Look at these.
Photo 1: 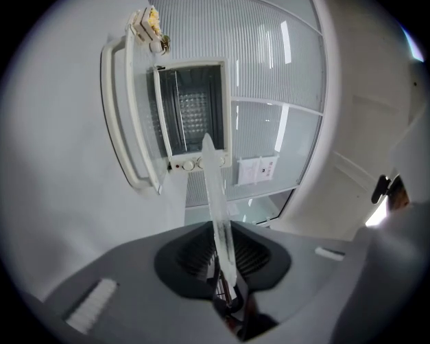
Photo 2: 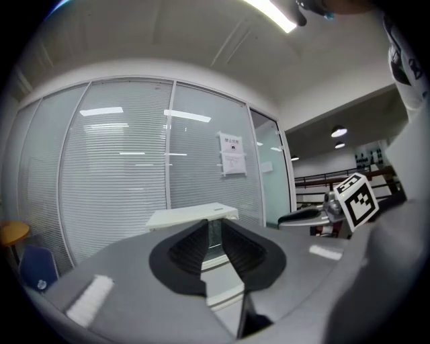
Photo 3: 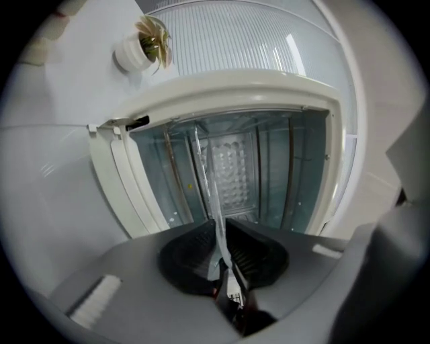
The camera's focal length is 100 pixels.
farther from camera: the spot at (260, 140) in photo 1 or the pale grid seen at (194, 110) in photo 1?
The spot at (260, 140) in photo 1, I'd say.

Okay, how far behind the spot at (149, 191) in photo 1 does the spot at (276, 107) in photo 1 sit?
0.50 m behind.

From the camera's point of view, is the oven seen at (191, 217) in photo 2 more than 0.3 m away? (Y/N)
Y.

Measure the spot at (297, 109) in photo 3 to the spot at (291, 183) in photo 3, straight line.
0.13 m

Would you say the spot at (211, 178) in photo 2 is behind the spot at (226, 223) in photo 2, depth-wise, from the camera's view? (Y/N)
Y.

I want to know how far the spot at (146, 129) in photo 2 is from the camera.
Estimated at 0.74 m.

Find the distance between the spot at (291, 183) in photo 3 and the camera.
Depth: 0.15 m.

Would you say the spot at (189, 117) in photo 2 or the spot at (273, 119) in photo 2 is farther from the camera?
The spot at (273, 119) in photo 2 is farther.

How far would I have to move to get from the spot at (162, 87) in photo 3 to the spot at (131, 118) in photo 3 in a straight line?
Around 0.04 m, point to point.

